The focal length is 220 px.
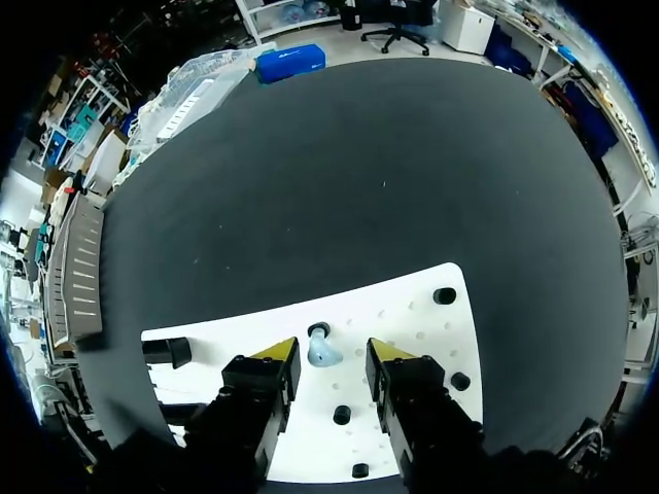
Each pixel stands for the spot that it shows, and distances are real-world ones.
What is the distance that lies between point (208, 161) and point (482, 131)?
0.289 m

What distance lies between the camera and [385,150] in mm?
161

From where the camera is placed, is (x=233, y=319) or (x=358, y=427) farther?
(x=233, y=319)

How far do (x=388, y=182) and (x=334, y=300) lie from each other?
0.314ft

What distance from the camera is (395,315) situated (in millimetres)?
128

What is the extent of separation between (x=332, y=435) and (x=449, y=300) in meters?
0.123

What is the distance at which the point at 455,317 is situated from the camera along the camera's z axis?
4.81 inches

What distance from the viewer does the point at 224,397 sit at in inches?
2.52

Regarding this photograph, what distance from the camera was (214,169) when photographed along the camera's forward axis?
0.183 m

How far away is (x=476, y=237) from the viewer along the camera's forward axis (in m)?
0.138

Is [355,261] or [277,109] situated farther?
[277,109]

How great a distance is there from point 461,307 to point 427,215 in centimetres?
6.9

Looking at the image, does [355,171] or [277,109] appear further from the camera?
[277,109]

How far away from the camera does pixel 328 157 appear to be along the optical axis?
16.6 cm

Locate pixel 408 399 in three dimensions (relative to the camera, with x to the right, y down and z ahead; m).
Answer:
(0.027, 0.051, 0.063)

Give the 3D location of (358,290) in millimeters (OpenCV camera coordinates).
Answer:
(16, 20, 134)

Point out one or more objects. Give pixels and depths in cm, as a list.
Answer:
- white board (412, 320): 12.6 cm
- earbud (321, 355): 9.8 cm

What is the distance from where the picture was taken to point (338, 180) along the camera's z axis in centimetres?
16.1
